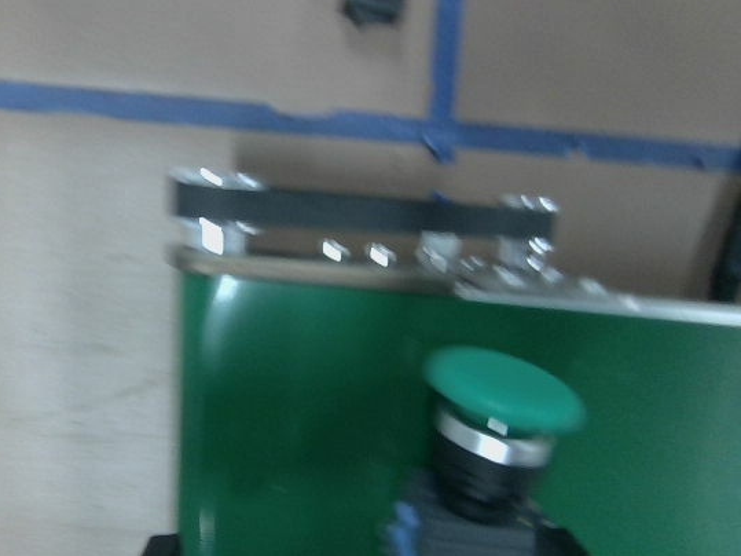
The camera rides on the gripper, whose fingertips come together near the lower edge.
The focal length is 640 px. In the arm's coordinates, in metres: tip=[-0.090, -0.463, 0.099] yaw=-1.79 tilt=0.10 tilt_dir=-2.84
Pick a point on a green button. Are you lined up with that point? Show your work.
Green button: at (488, 384)
Spot straight below the gripper: (341, 492)
Error right in the picture ~ 0.039 m
Error up in the picture ~ 0.036 m
Picture right, in the arm's axes = (cos(yaw), sin(yaw)) = (cos(-1.79), sin(-1.79)) = (-0.217, -0.976)
Picture up, in the arm's axes = (-sin(yaw), cos(yaw)) = (0.976, -0.217)
Move = error right * picture right + error up * picture up = 0.039 * (-0.217, -0.976) + 0.036 * (0.976, -0.217) = (0.027, -0.046) m
Goal = tip + move = (-0.090, -0.463) + (0.027, -0.046) = (-0.063, -0.509) m
Length of the move = sqrt(0.027**2 + (-0.046)**2) = 0.053 m
Lined up (within 0.02 m)? 0.053 >= 0.02, so no
